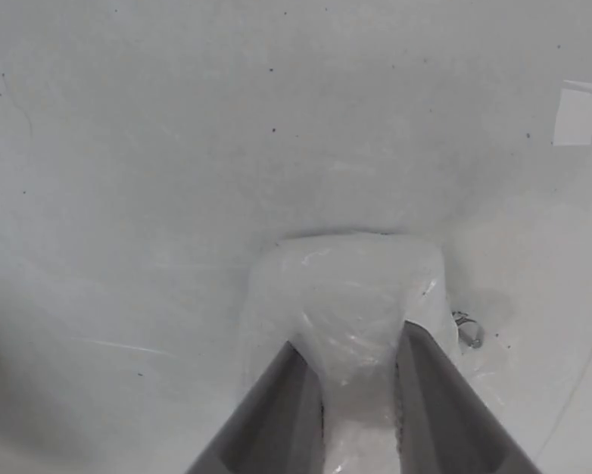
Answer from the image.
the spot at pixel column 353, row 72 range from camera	0.09 meters.
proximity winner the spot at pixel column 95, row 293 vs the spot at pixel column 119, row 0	The spot at pixel column 119, row 0.
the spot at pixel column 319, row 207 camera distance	0.11 meters.
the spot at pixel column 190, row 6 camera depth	0.08 meters.
